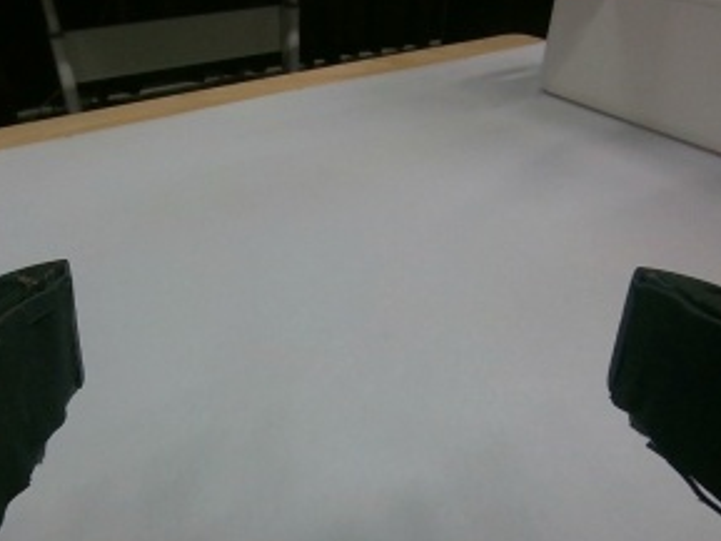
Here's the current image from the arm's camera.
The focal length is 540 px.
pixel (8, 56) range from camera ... 143.5 centimetres
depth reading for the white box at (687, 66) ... 39.8 centimetres
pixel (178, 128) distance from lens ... 40.0 centimetres
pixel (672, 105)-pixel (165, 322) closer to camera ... pixel (165, 322)
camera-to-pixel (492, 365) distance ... 23.0 centimetres
